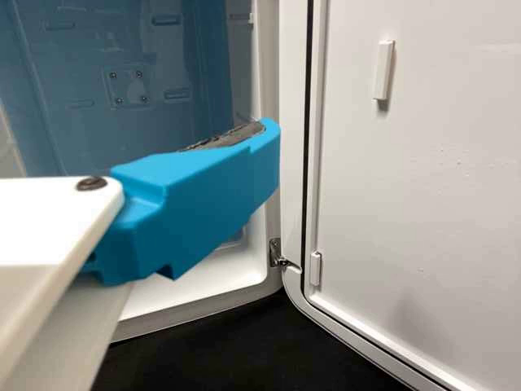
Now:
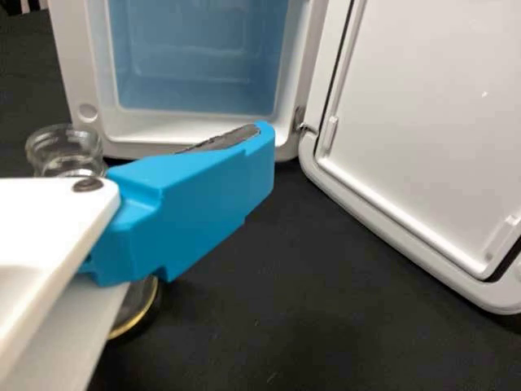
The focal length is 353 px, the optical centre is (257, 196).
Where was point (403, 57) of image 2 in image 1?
[381, 194]
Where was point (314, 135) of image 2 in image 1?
[298, 269]
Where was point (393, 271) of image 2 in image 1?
out of view
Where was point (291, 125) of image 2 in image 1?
[268, 259]
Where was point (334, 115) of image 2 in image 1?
[316, 248]
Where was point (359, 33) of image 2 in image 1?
[323, 168]
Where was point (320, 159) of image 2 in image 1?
[310, 296]
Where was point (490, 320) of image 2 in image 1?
out of view
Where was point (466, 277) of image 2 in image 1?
out of view
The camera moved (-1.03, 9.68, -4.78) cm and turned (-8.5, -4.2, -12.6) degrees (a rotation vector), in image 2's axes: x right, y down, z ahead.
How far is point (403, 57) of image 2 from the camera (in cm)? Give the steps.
Same point in image 1: (381, 194)
Lens distortion: small
With the camera's turn undone = (381, 194) rotated by (8.5, 4.2, 12.6) degrees = (415, 172)
Shift in y = 172 - 57 = 115 px
Pixels from centre = 172 - 196 = -24 px
Depth = (focal length * move down - pixels from centre * move ahead) / shift = (353 * 9.68 - (-24) * (-4.78)) / 115 = (3417.04 - 114.72) / 115 = 3302.32 / 115 = 28.7 cm
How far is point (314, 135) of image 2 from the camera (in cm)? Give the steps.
Same point in image 1: (298, 269)
Lens distortion: small
With the camera's turn undone = (298, 269) rotated by (8.5, 4.2, 12.6) degrees = (312, 226)
Shift in y = 226 - 135 = 91 px
Pixels from centre = 226 - 196 = 30 px
Depth = (focal length * move down - pixels from centre * move ahead) / shift = (353 * 9.68 - 30 * (-4.78)) / 91 = (3417.04 - (-143.4)) / 91 = 3560.44 / 91 = 39.1 cm
